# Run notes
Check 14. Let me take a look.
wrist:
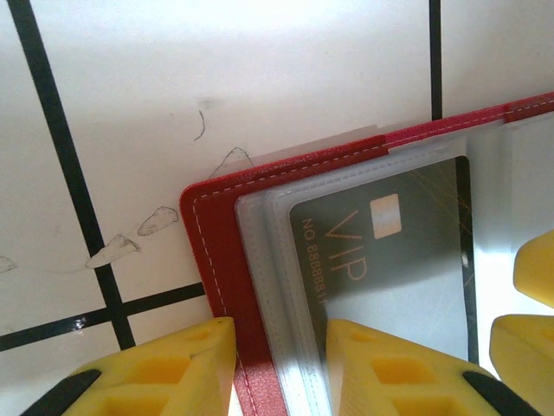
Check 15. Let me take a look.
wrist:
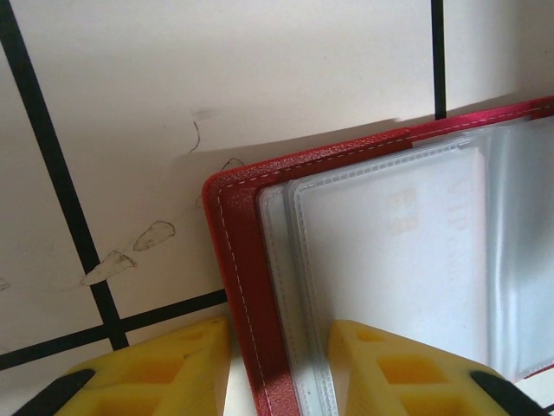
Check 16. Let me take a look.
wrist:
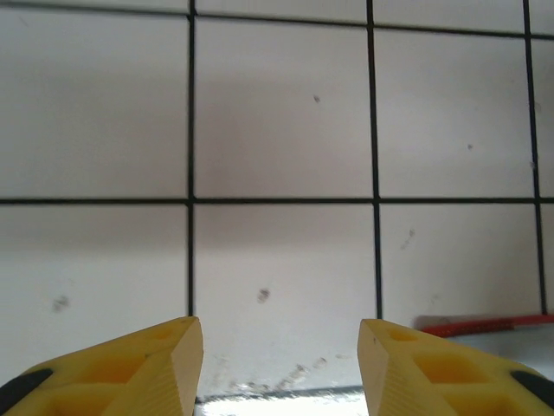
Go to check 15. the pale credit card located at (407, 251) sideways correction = 35 mm right.
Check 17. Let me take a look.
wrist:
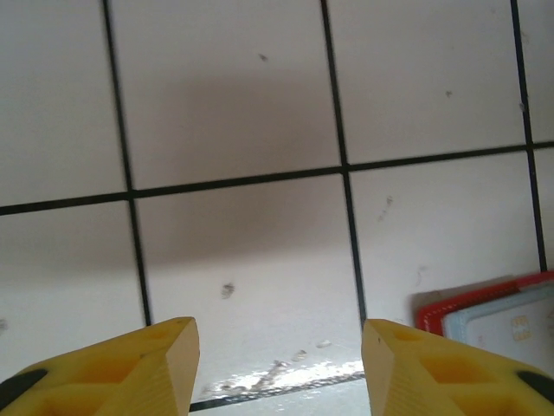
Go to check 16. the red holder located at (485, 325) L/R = Right.
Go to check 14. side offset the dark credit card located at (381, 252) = 29 mm right.
